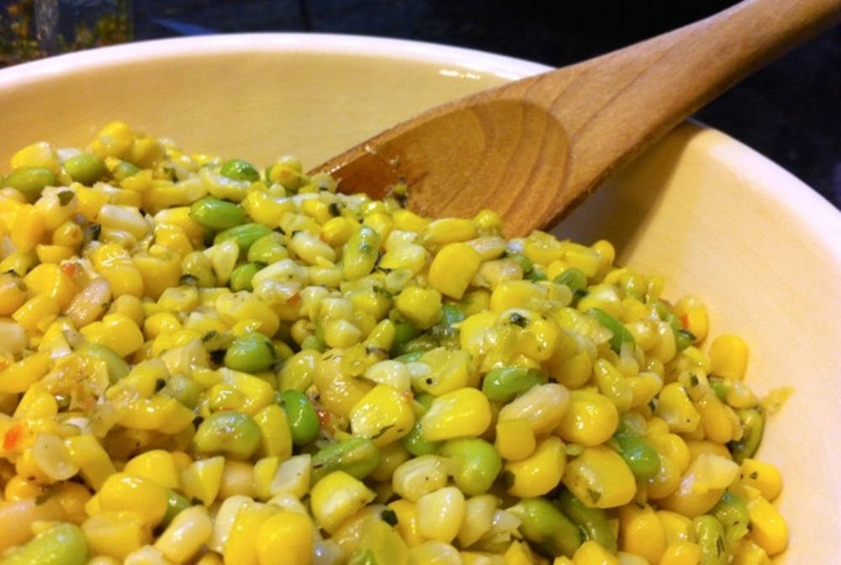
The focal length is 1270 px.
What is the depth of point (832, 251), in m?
0.200
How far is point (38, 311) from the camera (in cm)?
19.0
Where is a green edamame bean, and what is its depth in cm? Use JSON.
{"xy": [346, 458], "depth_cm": 17.3}
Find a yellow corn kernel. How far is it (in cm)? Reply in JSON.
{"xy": [700, 485], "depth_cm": 18.9}
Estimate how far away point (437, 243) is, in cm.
21.0
